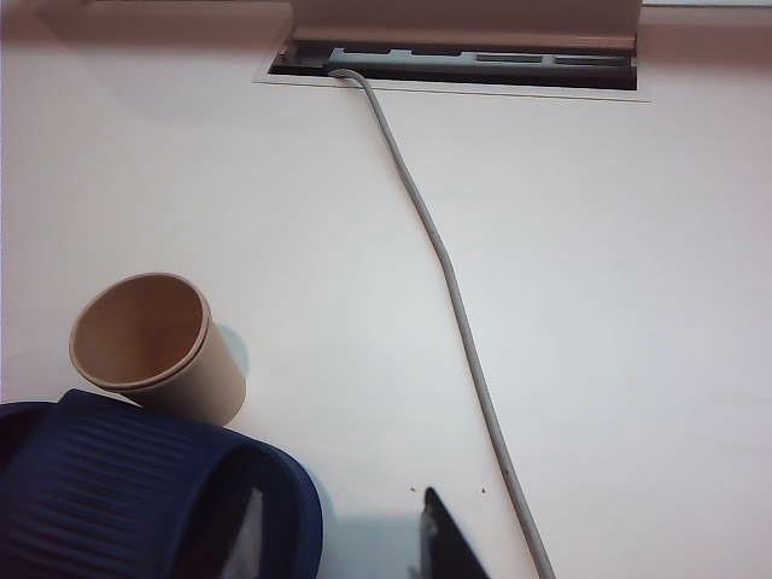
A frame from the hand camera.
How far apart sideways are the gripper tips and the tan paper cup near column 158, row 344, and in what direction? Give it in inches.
left by 5.8 inches
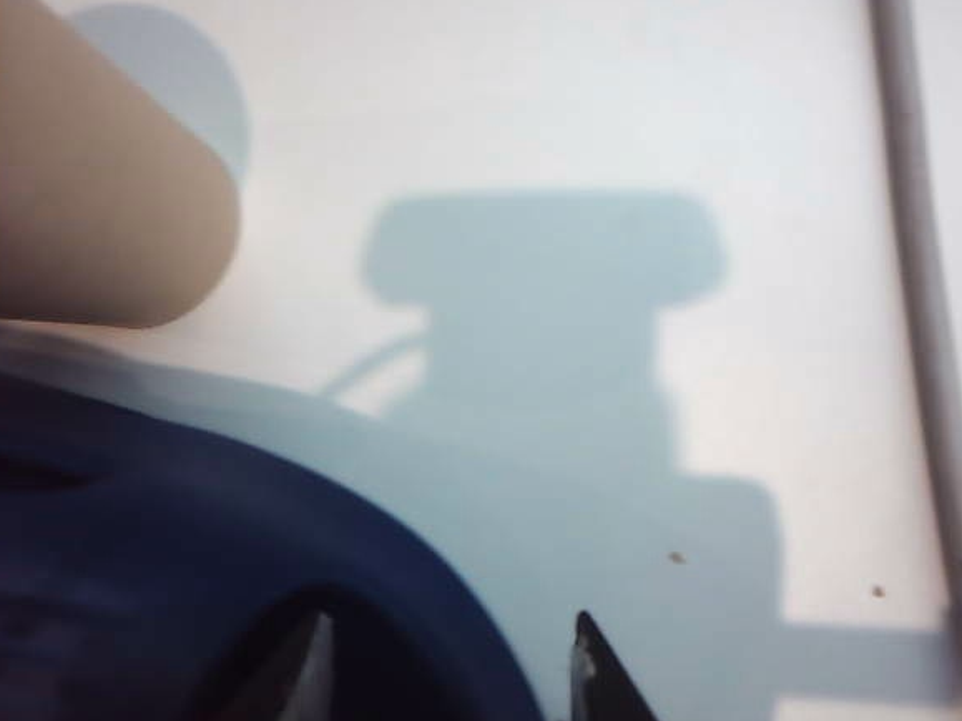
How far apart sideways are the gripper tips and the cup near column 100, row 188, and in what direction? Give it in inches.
left by 2.5 inches
